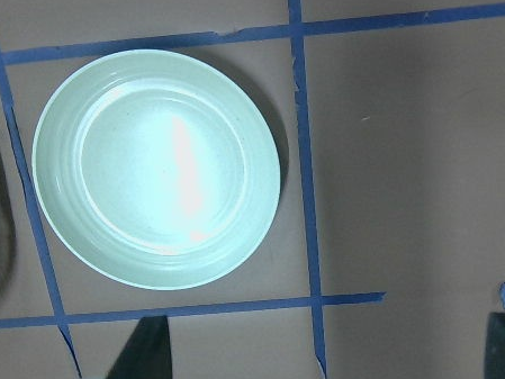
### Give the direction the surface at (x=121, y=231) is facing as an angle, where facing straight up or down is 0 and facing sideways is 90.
11°

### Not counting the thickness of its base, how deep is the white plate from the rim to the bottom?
0.016 m

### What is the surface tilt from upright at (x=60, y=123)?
63°

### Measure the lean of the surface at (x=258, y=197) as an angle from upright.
69°

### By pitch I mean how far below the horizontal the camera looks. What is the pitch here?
71°

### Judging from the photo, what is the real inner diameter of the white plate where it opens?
0.187 m

